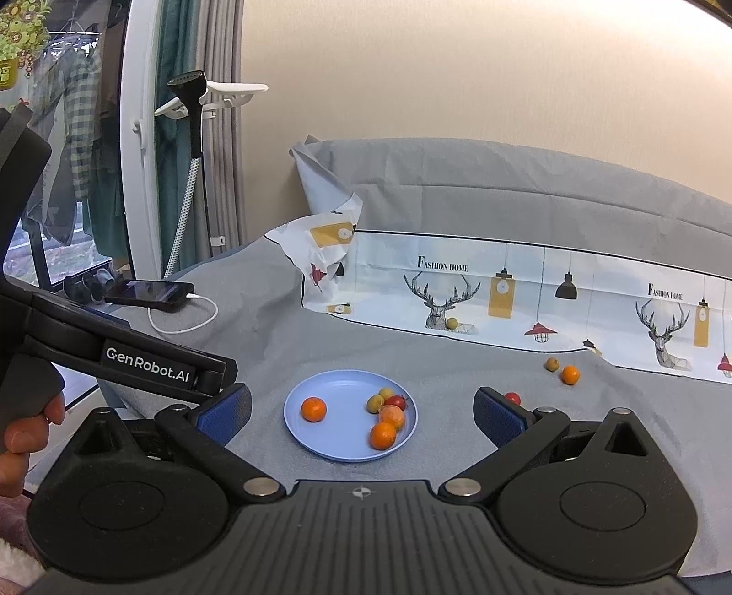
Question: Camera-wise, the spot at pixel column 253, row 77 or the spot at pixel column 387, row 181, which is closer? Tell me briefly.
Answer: Closer: the spot at pixel column 387, row 181

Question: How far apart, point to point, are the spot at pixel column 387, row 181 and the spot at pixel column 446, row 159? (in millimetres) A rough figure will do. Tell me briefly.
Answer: About 159 millimeters, straight-line.

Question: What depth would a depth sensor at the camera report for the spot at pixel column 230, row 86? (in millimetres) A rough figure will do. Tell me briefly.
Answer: Roughly 730 millimeters.

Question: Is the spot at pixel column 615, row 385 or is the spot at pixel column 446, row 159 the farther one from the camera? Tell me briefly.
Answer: My answer is the spot at pixel column 446, row 159.

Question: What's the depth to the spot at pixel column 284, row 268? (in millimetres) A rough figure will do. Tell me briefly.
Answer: 716 millimeters, roughly.

